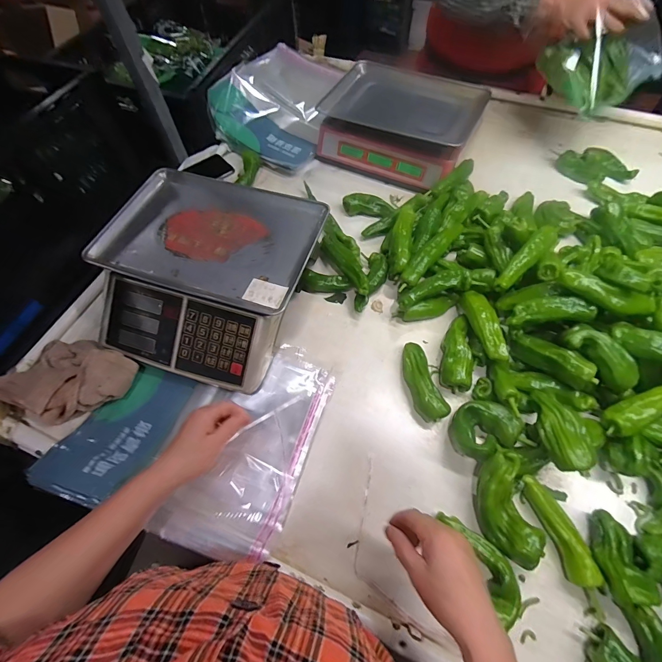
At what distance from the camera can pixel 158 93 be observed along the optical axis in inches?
25.37

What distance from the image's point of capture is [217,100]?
2.585 ft

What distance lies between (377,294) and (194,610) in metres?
0.504

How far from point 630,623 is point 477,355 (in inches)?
13.92

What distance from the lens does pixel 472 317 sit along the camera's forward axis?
21.26 inches

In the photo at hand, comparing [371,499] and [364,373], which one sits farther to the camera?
[364,373]

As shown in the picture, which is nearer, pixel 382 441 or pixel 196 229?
pixel 382 441

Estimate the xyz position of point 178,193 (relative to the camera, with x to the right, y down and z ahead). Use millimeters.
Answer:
(-268, -243, 592)

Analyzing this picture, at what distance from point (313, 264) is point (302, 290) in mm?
60

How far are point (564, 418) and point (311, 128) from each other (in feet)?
2.702

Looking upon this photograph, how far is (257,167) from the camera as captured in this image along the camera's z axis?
2.555 feet

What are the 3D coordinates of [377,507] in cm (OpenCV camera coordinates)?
(6.4, 24.3, 46.0)

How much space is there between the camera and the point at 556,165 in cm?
77.4

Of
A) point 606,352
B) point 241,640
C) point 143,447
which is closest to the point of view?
point 241,640

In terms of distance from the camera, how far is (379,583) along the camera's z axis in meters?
0.423

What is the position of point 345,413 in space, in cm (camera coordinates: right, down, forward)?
(2.3, 12.9, 52.1)

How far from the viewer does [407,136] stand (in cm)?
69.7

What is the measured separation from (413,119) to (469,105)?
12.4 centimetres

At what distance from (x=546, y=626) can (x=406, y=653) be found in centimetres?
17.4

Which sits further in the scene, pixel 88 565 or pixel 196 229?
pixel 196 229

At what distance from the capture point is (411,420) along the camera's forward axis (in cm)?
51.8

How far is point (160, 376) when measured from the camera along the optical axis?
22.72 inches

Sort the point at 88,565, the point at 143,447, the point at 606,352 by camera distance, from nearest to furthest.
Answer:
the point at 88,565, the point at 606,352, the point at 143,447
